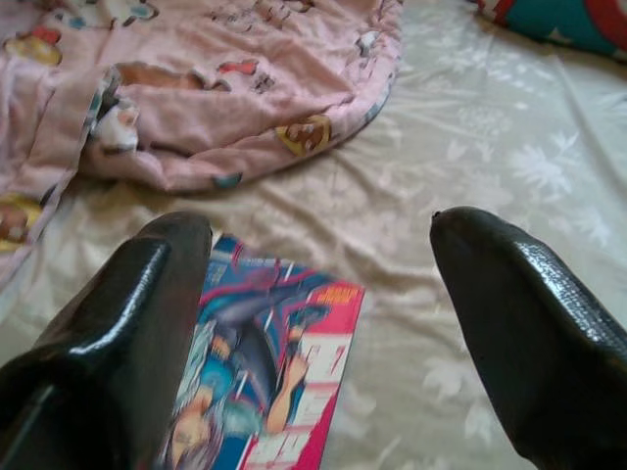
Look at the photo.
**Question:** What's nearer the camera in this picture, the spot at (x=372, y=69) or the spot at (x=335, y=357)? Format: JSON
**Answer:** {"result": "spot at (x=335, y=357)"}

